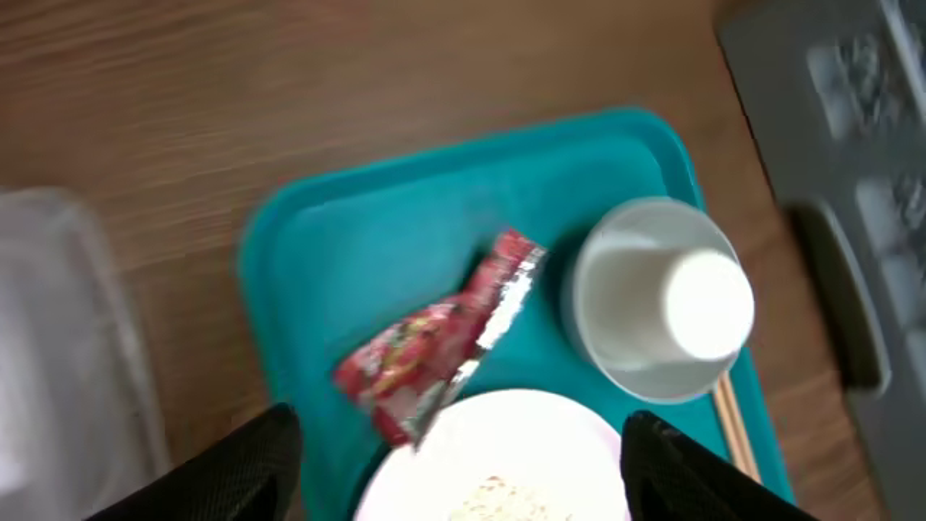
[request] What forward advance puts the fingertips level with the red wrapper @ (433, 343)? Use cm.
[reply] 15.6 cm
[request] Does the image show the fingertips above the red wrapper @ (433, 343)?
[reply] No
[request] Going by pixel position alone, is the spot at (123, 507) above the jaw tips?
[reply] No
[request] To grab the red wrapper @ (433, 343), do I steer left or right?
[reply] Left
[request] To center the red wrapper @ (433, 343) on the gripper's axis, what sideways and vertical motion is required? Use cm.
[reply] 1.8 cm left, 9.2 cm down
